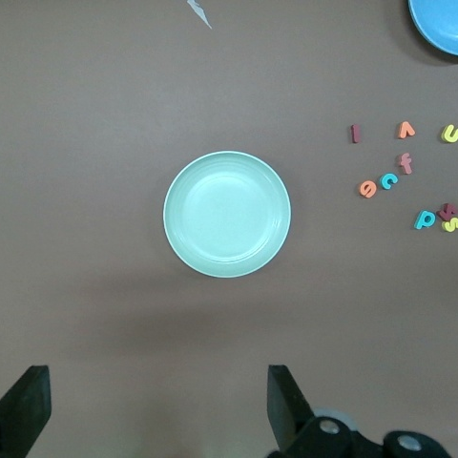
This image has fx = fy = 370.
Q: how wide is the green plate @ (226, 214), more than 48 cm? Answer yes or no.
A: no
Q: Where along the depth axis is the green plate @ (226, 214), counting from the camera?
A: 59.0 cm
